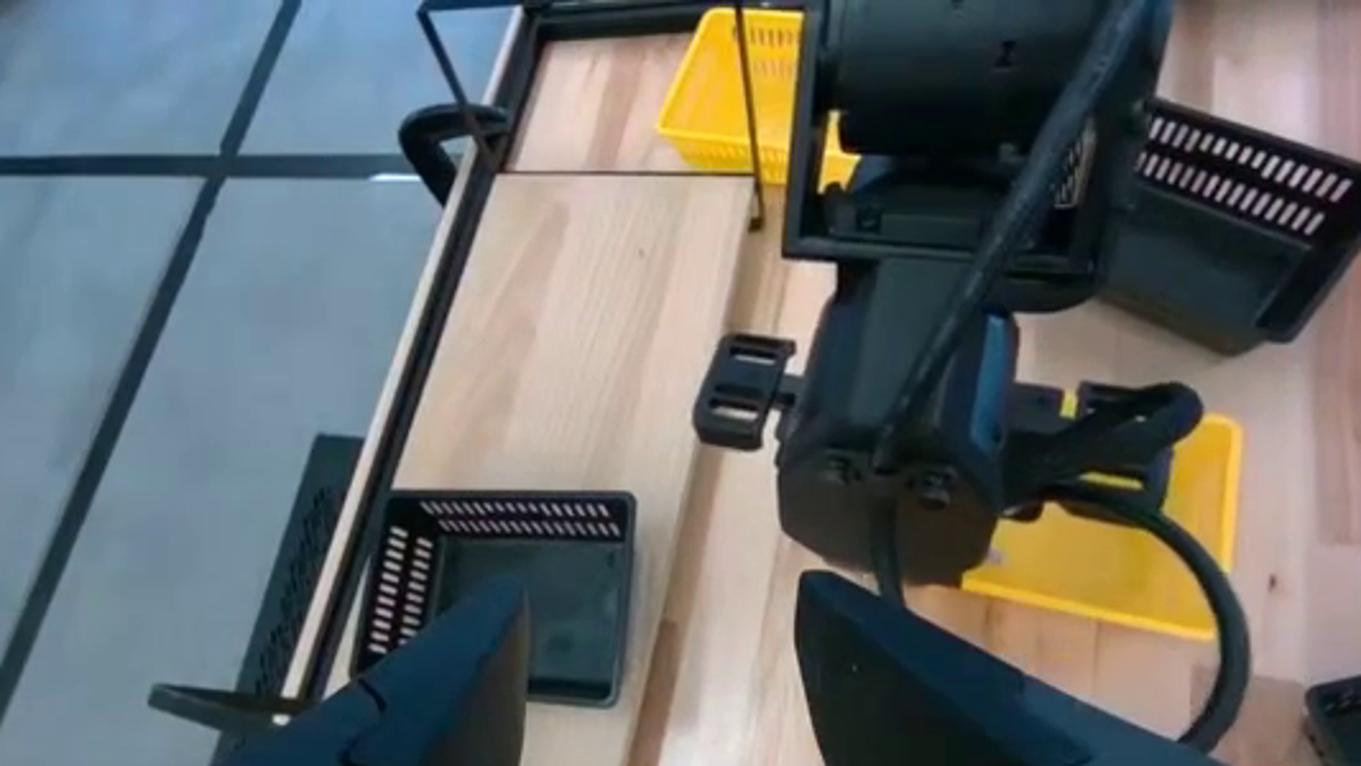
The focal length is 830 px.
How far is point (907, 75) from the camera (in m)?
0.198
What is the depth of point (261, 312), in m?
1.914
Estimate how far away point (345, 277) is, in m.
1.869
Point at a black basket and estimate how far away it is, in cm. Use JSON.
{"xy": [1249, 225], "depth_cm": 48.4}
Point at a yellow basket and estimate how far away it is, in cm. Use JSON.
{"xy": [698, 118], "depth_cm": 59.8}
